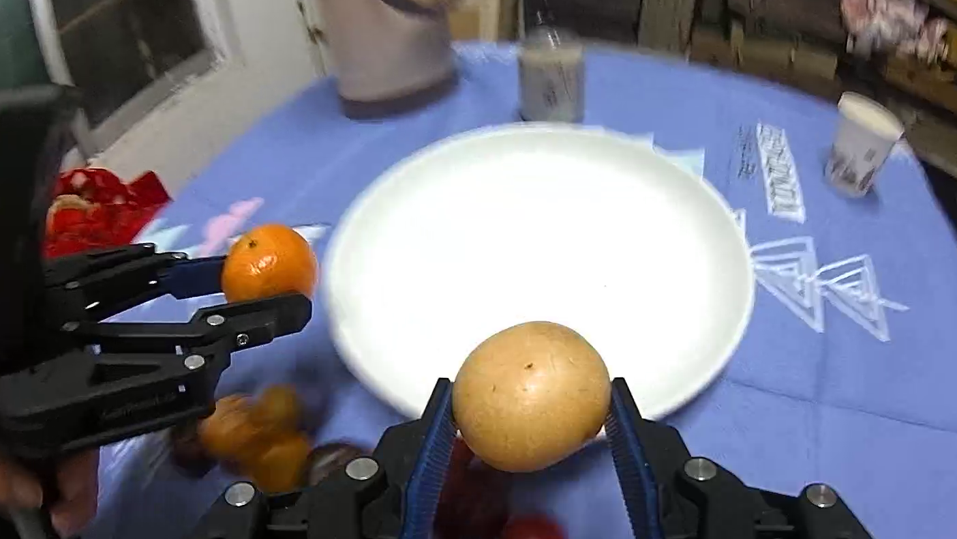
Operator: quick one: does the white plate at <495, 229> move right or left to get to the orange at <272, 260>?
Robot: left
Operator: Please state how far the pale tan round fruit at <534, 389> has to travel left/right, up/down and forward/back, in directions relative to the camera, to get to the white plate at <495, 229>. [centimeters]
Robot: 2.5 to the left, 6.6 up and 19.3 forward
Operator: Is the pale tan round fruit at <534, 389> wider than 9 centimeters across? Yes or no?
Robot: no
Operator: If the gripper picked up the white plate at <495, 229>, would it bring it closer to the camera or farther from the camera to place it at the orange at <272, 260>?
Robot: closer
